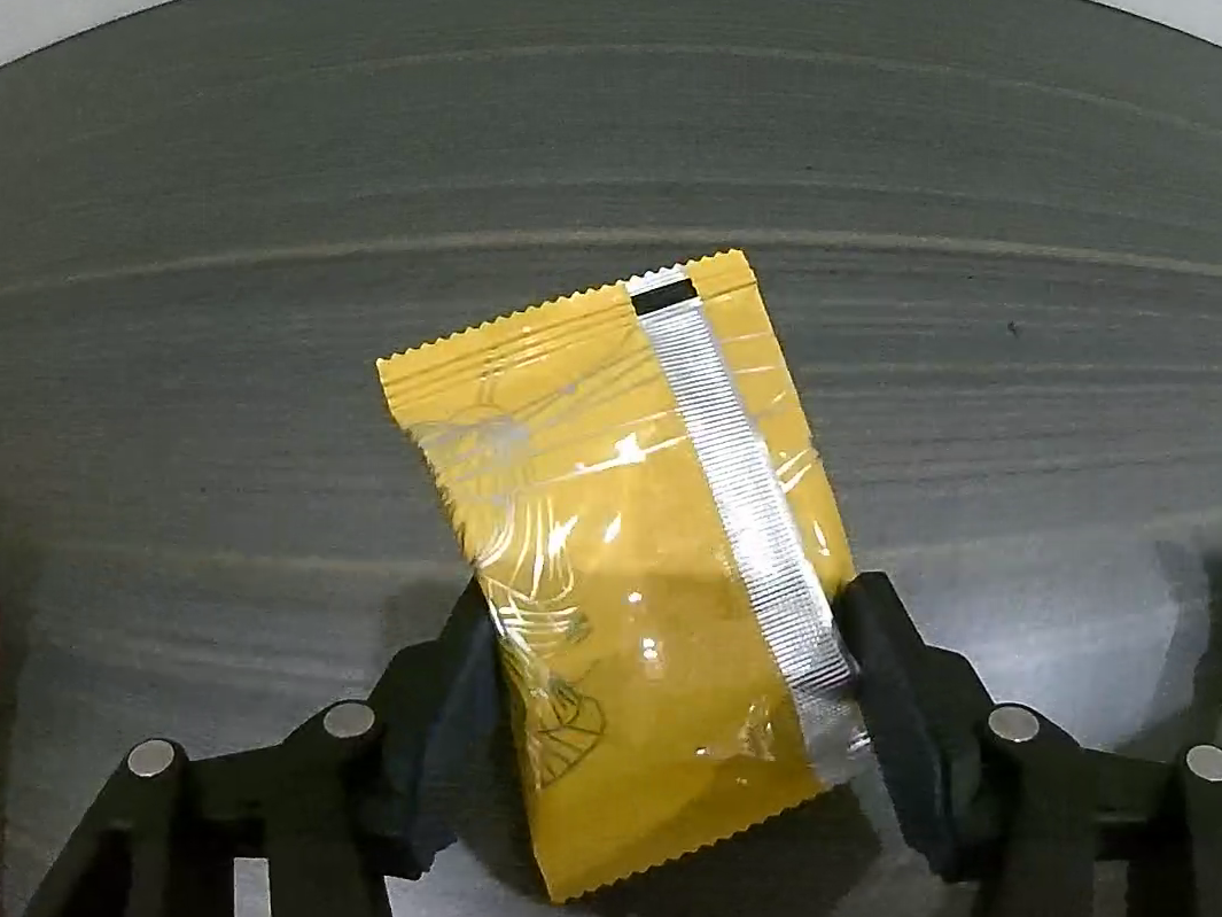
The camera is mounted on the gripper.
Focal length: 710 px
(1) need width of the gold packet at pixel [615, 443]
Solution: 5.8 cm.
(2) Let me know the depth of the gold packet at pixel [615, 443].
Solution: 11.1 cm.
